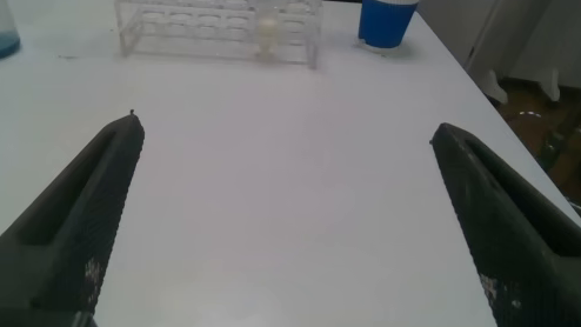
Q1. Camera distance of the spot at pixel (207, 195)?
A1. 30 centimeters

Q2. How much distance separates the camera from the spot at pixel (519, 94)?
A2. 188 centimeters

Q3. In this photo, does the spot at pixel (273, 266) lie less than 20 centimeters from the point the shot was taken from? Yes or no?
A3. No

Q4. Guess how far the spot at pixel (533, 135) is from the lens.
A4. 164 centimeters

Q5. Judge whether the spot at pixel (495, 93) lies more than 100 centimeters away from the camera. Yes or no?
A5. Yes

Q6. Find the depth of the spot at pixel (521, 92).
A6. 190 centimeters

